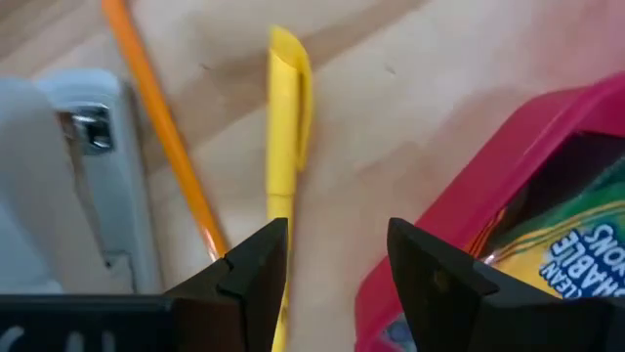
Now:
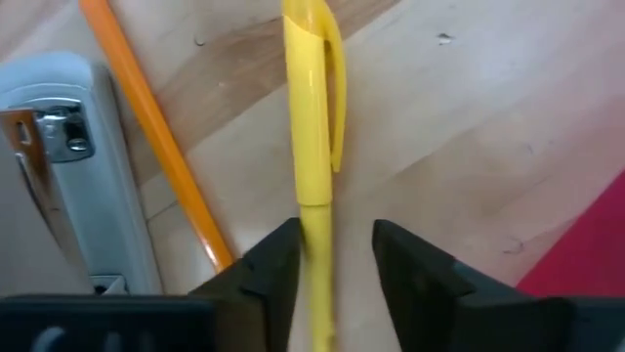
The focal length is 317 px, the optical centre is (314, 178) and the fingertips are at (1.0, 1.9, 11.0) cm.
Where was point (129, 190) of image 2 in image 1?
[138, 180]
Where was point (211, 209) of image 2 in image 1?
[208, 199]
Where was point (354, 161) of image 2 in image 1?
[318, 164]
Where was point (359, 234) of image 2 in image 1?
[318, 222]
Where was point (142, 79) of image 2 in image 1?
[158, 92]
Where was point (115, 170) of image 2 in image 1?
[129, 164]
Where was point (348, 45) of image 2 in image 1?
[319, 74]
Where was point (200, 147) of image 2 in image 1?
[202, 146]
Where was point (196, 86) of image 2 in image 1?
[202, 99]
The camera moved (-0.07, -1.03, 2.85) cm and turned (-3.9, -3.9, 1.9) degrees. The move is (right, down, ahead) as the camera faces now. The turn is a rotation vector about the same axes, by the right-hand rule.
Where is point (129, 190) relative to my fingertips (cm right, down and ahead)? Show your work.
Match in image 1: (138, 180)
Lens distortion: small
Corrected for the turn = (138, 180) rotated by (3.9, 3.9, -1.9) degrees = (165, 164)
Parallax in x = 165 − 129 = 36 px
Pixels from centre = 165 − 314 = -149 px
Depth = (focal length × move right − pixels from centre × move ahead) / parallax = (317 × (-0.07) − (-149) × 2.85) / 36 = (-22.19 − (-424.65)) / 36 = 402.46 / 36 = 11.2 cm
Right of the camera = (x − centre x) × depth / focal length = (129 − 314) × 11.2 / 317 = -6.5 cm
Down from the camera = (y − centre y) × depth / focal length = (190 − 178) × 11.2 / 317 = 0.4 cm
Offset = (right, down, depth) − fingertips = (-6.5, 0.4, 11.2) − (1.0, 1.9, 11.0) = (-7.5, -1.5, 0.2) cm
Between the fingers? no
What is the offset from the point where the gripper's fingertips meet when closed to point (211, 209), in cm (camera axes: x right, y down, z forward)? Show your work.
Match in image 1: (208, 199)
Lens distortion: small
Corrected for the turn = (208, 199) rotated by (3.9, 3.9, -1.9) degrees = (232, 180)
Parallax in y = 180 − 209 = -29 px
Pixels from centre = 180 − 178 = 2 px
Depth = (focal length × move down − pixels from centre × move ahead) / parallax = (317 × (-1.03) − 2 × 2.85) / (-29) = (-326.51 − 5.7) / (-29) = -332.21 / (-29) = 11.5 cm
Right of the camera = (x − centre x) × depth / focal length = (211 − 314) × 11.5 / 317 = -3.7 cm
Down from the camera = (y − centre y) × depth / focal length = (209 − 178) × 11.5 / 317 = 1.1 cm
Offset = (right, down, depth) − fingertips = (-3.7, 1.1, 11.5) − (1.0, 1.9, 11.0) = (-4.7, -0.8, 0.5) cm
Between the fingers? maybe
